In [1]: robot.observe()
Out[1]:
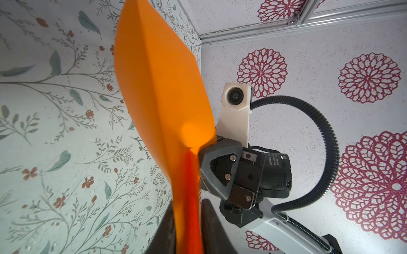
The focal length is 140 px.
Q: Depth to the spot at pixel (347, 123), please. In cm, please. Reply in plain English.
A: In this image, the depth of the spot at pixel (347, 123) is roughly 56.8 cm.
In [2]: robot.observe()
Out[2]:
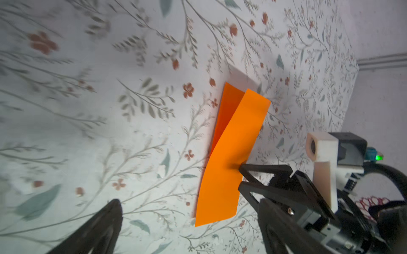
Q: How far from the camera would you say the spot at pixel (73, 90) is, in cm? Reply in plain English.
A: From the lens, the spot at pixel (73, 90) is about 11.8 cm away.
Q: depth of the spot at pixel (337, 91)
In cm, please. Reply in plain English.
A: Seen from the camera, the spot at pixel (337, 91) lies at a depth of 46.5 cm.
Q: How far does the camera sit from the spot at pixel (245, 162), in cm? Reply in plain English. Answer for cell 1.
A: The z-distance from the camera to the spot at pixel (245, 162) is 18.3 cm.
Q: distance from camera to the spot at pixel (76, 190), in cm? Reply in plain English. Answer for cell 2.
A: In camera coordinates, the spot at pixel (76, 190) has a depth of 13.1 cm.
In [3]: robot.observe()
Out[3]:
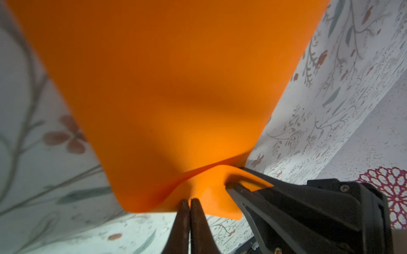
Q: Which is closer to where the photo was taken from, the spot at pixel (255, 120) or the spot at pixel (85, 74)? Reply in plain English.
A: Comparing how far the spot at pixel (255, 120) and the spot at pixel (85, 74) are from the camera, the nearer is the spot at pixel (85, 74).
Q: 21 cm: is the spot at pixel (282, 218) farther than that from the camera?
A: no
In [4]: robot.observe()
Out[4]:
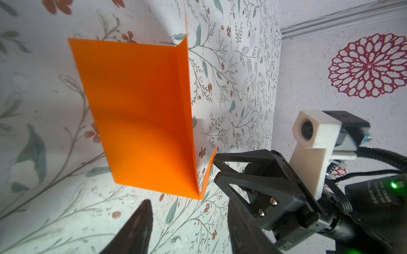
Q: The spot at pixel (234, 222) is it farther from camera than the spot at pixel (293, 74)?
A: no
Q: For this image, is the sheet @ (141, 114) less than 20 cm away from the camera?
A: yes
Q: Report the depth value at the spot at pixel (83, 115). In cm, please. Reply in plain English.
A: The spot at pixel (83, 115) appears at a camera distance of 9.9 cm.
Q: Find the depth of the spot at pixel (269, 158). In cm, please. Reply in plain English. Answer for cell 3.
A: The spot at pixel (269, 158) is at a depth of 15.8 cm.
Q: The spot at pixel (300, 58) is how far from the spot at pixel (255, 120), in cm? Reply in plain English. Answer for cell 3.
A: From the spot at pixel (255, 120) to the spot at pixel (300, 58) it is 4.7 cm.
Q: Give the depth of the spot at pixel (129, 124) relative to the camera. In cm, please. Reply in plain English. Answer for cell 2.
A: The distance between the camera and the spot at pixel (129, 124) comes out to 14.6 cm.
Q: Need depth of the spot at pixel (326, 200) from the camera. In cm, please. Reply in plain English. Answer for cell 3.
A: The distance between the lens and the spot at pixel (326, 200) is 9.6 cm.
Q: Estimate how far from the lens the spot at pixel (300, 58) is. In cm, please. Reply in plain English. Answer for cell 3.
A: The distance between the lens and the spot at pixel (300, 58) is 9.4 cm.
